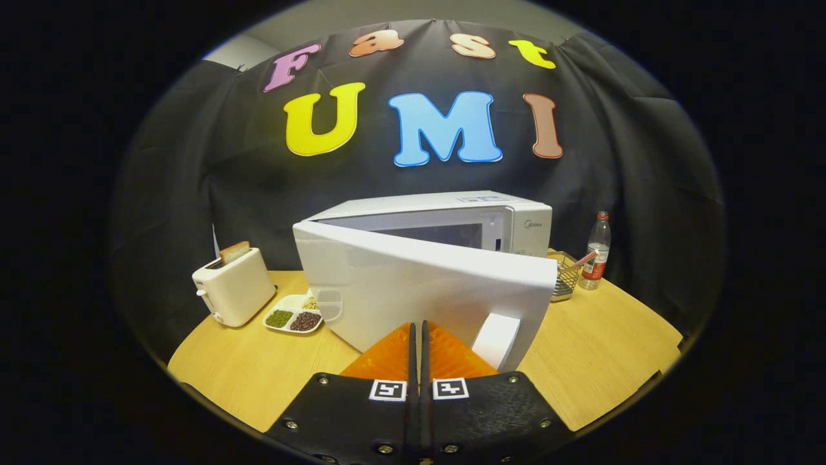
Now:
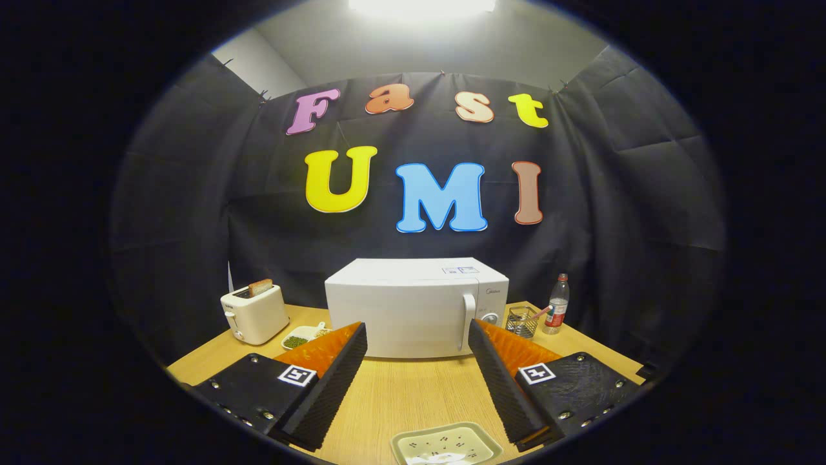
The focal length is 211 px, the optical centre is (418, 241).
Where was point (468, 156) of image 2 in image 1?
[472, 87]
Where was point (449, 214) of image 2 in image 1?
[456, 143]
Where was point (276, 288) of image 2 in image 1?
[254, 251]
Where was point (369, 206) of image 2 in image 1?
[360, 143]
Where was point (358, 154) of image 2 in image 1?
[343, 91]
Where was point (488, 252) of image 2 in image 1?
[507, 187]
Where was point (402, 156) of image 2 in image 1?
[395, 90]
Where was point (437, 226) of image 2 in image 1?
[443, 157]
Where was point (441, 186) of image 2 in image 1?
[444, 114]
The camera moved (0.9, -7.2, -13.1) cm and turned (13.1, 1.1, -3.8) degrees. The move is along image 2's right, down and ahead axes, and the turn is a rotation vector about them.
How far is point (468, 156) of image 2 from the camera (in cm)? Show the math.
Match in image 1: (472, 87)
Lens distortion: too large to triangulate
Depth by eye ≈ 75.9 cm
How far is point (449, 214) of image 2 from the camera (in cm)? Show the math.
Match in image 1: (456, 143)
Lens distortion: too large to triangulate
Depth by eye ≈ 78.2 cm
